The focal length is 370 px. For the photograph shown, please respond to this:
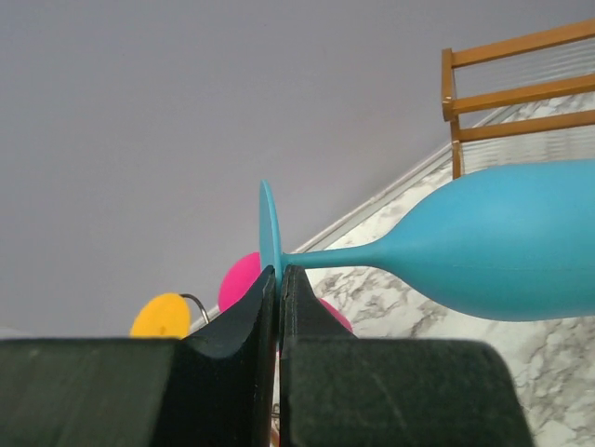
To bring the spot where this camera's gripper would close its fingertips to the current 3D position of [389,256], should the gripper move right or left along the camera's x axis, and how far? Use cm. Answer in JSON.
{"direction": "right", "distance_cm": 4.6}

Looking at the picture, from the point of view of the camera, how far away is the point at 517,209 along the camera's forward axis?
0.487ft

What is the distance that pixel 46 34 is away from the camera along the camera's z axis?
15.10 inches

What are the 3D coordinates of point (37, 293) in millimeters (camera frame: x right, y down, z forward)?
(-419, 104, 574)

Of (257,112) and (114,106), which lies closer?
(114,106)

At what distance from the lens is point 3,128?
416 millimetres

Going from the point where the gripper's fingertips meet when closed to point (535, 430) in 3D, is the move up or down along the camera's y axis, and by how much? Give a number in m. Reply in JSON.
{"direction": "down", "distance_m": 0.240}

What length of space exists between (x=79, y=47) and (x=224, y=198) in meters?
0.290

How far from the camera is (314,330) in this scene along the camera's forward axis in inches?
3.24

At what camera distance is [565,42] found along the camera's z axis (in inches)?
15.72

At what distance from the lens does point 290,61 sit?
0.518 m

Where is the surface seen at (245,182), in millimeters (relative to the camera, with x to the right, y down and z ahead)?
(-93, -77, 619)

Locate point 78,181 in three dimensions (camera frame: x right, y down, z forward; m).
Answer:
(-0.304, -0.064, 0.494)

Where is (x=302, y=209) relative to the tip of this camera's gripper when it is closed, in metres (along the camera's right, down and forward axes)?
(0.011, -0.055, 0.569)

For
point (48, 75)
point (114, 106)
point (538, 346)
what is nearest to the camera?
point (48, 75)

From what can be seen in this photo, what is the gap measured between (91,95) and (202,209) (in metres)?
0.236

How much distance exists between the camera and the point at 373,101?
0.625m

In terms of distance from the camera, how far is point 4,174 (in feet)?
1.465

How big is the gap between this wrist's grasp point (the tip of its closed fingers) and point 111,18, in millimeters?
408

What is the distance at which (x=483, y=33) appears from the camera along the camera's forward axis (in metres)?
0.635

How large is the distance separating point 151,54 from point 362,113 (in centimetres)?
34.6

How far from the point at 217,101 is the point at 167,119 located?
0.072 m

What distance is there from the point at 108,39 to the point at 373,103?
16.05 inches

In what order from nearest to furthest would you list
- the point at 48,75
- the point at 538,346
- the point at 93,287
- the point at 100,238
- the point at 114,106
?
the point at 48,75, the point at 114,106, the point at 538,346, the point at 100,238, the point at 93,287

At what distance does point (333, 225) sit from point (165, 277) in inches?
13.66

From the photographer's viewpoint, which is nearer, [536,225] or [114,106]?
[536,225]

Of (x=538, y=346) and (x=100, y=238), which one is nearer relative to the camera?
(x=538, y=346)
